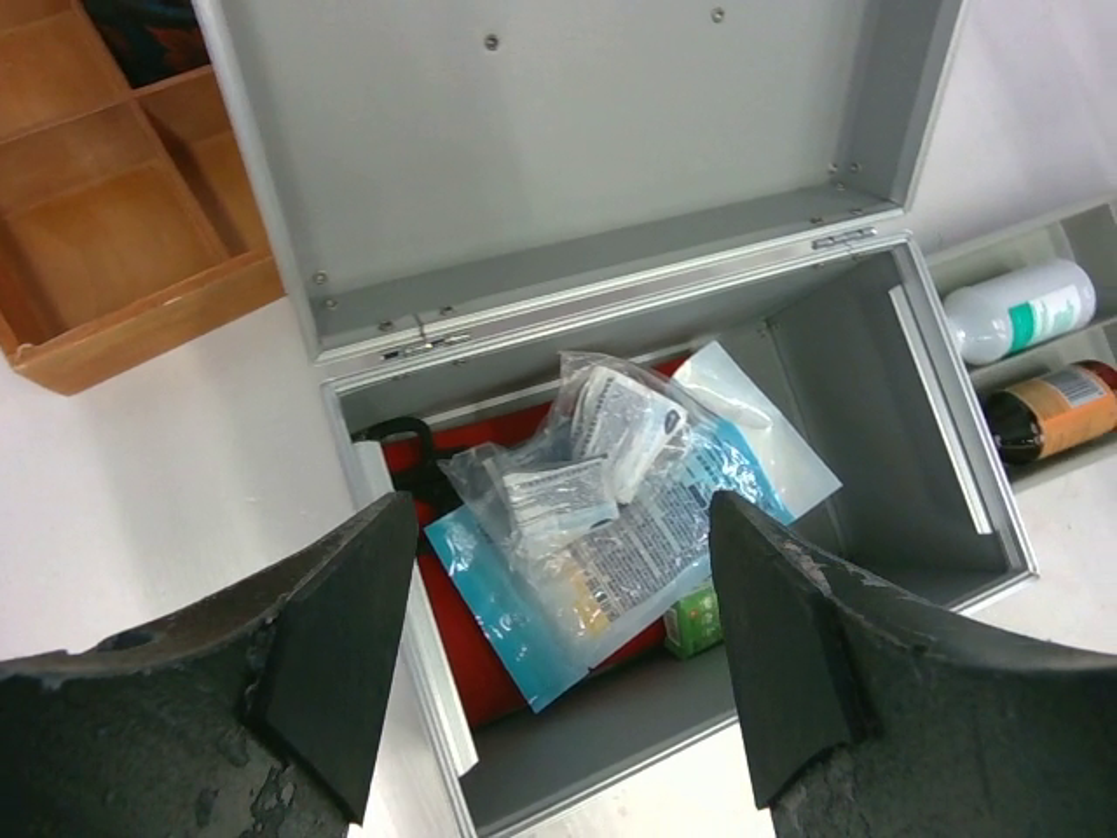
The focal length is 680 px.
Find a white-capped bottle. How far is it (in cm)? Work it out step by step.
Location: (1002, 315)
Edge pixels: (1010, 274), (1034, 345)
Size in the image = sqrt((1034 - 1010)^2 + (345 - 274)^2) = 75 px
Real size: about 4.4 cm
Distance = focal length * real size / size in the image = 680 * 4.4 / 75 = 39.9 cm
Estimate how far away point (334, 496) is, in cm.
32.5
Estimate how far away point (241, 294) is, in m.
0.306
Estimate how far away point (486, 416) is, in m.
0.346
